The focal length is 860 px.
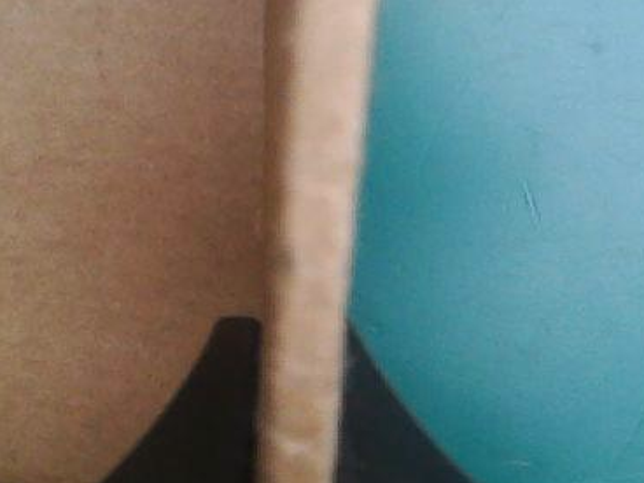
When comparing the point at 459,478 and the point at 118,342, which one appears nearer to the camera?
the point at 459,478

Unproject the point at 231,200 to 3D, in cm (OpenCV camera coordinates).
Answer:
(-1.8, -0.8, 16.7)

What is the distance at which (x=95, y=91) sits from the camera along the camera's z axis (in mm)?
161

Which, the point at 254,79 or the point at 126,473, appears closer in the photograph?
the point at 126,473

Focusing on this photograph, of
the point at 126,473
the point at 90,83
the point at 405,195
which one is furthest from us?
the point at 405,195

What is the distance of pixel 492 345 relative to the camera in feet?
0.704

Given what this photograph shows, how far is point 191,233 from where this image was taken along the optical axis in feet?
0.554

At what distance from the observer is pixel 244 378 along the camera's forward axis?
100mm

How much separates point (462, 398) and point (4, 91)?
5.08 inches

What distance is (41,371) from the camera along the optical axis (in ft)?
0.575

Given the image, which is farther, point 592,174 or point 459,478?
point 592,174

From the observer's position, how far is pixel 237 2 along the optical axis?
0.520 feet

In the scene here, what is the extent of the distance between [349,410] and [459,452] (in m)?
0.135

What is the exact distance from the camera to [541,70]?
19.7cm

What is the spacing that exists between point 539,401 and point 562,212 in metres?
0.047

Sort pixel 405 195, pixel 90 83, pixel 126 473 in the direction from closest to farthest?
1. pixel 126 473
2. pixel 90 83
3. pixel 405 195

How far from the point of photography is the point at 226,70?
0.161 metres

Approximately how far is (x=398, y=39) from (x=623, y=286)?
0.257 feet

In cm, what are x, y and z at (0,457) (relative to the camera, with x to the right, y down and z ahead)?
(-6.6, 4.4, 18.0)

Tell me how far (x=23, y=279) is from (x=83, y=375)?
0.075 ft

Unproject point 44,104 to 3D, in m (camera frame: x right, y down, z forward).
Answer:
(-0.053, -0.026, 0.161)

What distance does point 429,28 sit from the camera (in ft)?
0.642

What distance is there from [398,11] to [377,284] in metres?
0.065
